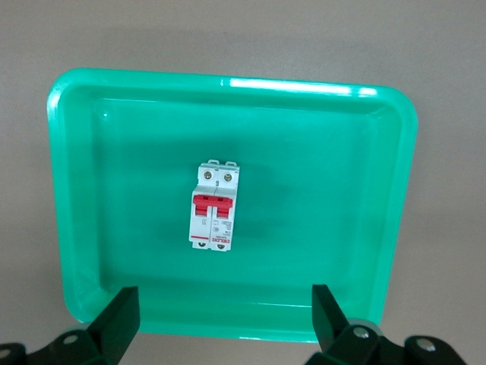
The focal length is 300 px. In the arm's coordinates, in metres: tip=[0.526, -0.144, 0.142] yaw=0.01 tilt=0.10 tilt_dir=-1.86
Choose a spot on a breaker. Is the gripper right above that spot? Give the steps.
Breaker: at (214, 207)
Going straight down, the gripper lands at: (233, 233)
Offset right in the image ≈ -0.015 m
Offset up in the image ≈ 0.024 m
Image right, in the arm's axes = (cos(yaw), sin(yaw)) = (cos(0.01), sin(0.01)) = (1.000, 0.010)
Image up, in the arm's axes = (-sin(yaw), cos(yaw)) = (-0.010, 1.000)
Move = offset right × image right + offset up × image up = -0.015 × (1.000, 0.010) + 0.024 × (-0.010, 1.000) = (-0.015, 0.024) m
Target = tip + move = (0.526, -0.144) + (-0.015, 0.024) = (0.511, -0.120) m
Length of the move = √((-0.015)² + 0.024²) = 0.028 m
Lined up (within 0.02 m)? 0.028 ≥ 0.02, so no
